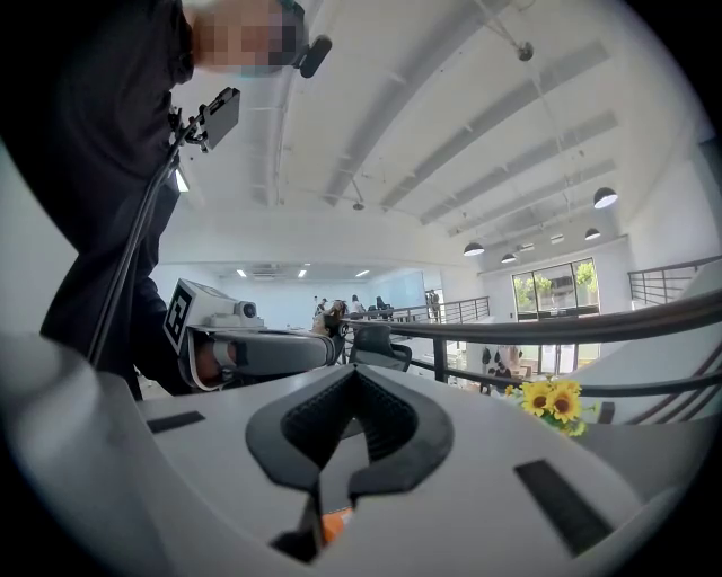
**Question:** how far between point (380, 160) and point (316, 298)
1) 2.37 m 2) 4.80 m
**Answer:** 2

**Question:** Determine the distance from point (397, 291) to point (399, 246).
1) 2.23 m 2) 13.78 m 3) 7.51 m 4) 4.09 m
**Answer:** 1

**Question:** Would you say point (397, 291) or point (401, 247) is farther from the camera?
1) point (397, 291) 2) point (401, 247)
**Answer:** 1

**Question:** Quick one: point (399, 246) nearer the lens than point (424, 139)?
1) Yes 2) No
**Answer:** 2

**Question:** Depth-wise, which is further back, point (380, 160) or point (410, 211)?
1) point (380, 160) 2) point (410, 211)
**Answer:** 2

**Question:** How far off is point (401, 247) from point (410, 211)?
1) 0.66 m 2) 1.14 m
**Answer:** 2

**Question:** Tell me how far into the scene point (316, 298) sits, measured from the camera.
1) 6.11 m 2) 3.08 m 3) 12.13 m
**Answer:** 1

